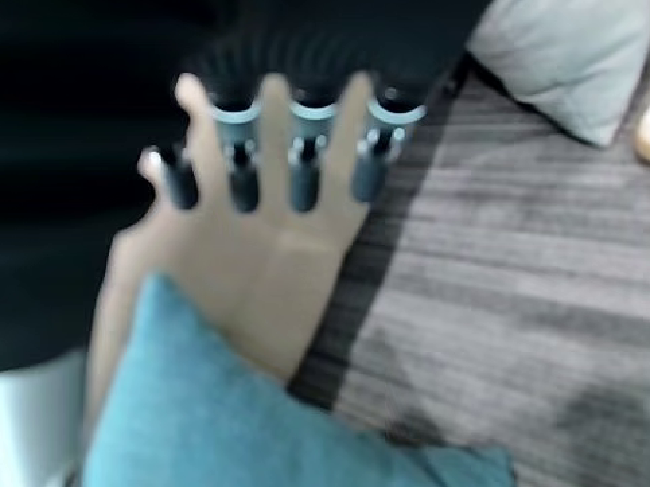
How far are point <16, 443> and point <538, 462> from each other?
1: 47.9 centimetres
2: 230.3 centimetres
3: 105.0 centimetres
1: 47.9 centimetres
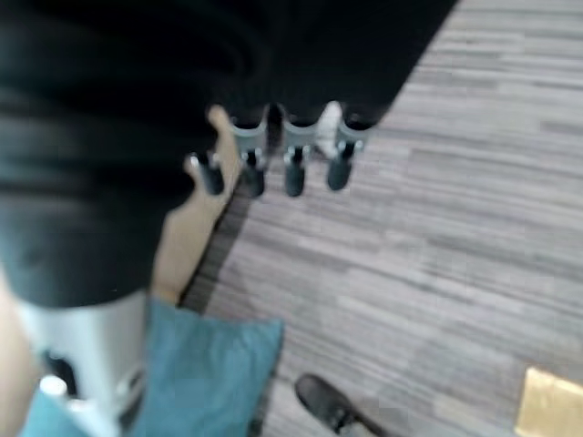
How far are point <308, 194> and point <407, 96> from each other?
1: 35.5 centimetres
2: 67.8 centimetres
1: 35.5 centimetres
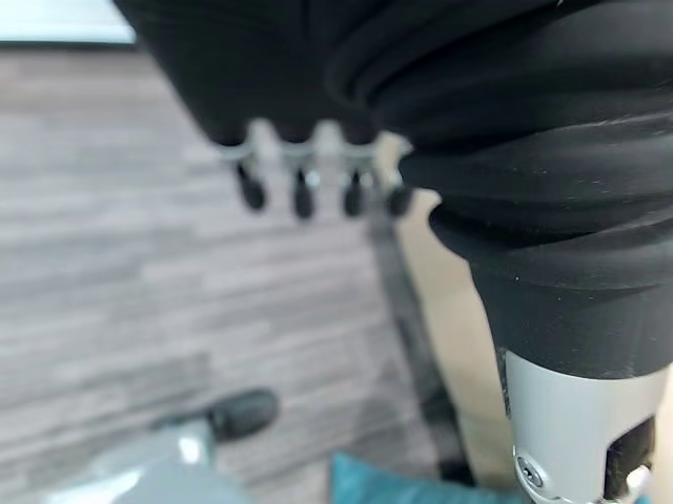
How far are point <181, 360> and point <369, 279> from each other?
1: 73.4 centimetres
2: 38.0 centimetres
2: 38.0 centimetres
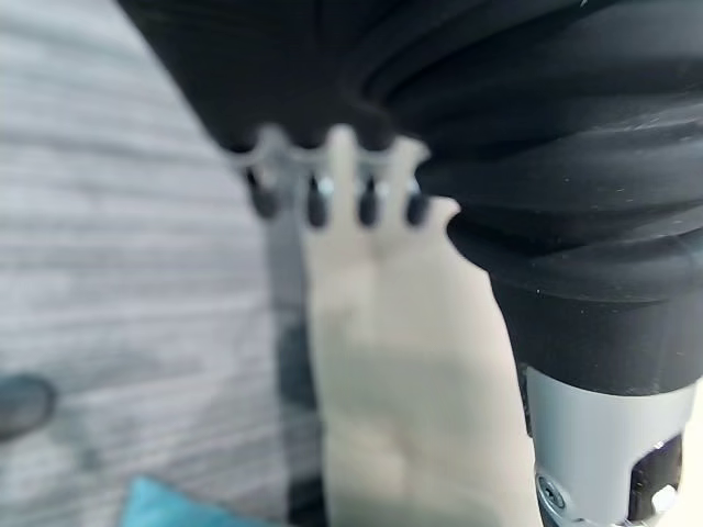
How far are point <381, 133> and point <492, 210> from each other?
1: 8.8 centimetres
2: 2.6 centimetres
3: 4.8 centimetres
3: 4.8 centimetres
